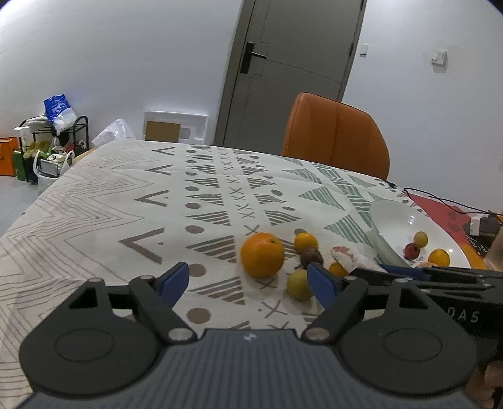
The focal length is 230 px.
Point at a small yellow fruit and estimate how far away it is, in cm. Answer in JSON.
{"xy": [297, 287], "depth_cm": 19.1}
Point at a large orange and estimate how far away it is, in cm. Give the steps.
Pixel: (262, 254)
Endpoints: (262, 232), (262, 278)
Size in pixels = 278 - 232 = 46 px
True size: about 4.2 cm
Distance = focal length * true size / size in pixels = 230 * 4.2 / 46 = 21.0 cm
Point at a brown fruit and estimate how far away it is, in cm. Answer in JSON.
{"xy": [310, 254], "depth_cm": 22.6}
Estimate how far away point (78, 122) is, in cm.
131.2
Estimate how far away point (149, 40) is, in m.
1.156
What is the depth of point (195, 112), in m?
1.515
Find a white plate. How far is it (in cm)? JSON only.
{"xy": [397, 222], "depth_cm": 33.5}
